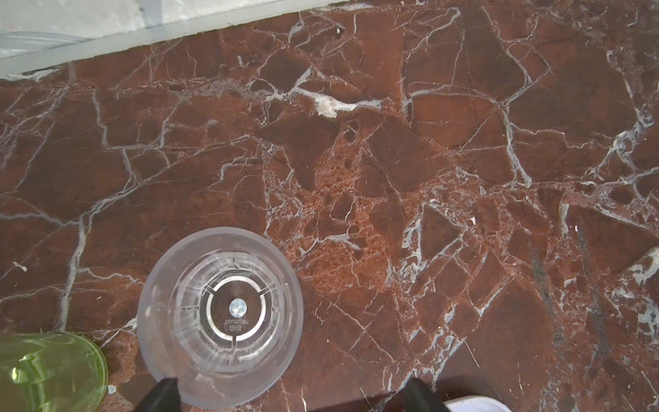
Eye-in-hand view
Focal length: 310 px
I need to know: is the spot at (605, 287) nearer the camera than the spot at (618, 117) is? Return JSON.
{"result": true}
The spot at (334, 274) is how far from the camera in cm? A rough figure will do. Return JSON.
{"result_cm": 26}
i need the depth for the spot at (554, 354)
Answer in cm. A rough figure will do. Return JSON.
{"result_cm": 28}
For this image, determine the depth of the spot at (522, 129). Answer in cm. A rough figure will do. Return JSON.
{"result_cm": 34}
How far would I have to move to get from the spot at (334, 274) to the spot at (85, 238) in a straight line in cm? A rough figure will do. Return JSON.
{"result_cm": 20}
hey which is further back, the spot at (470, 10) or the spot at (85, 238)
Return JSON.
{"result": "spot at (470, 10)"}
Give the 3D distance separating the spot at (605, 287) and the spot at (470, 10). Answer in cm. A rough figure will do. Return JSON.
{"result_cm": 29}
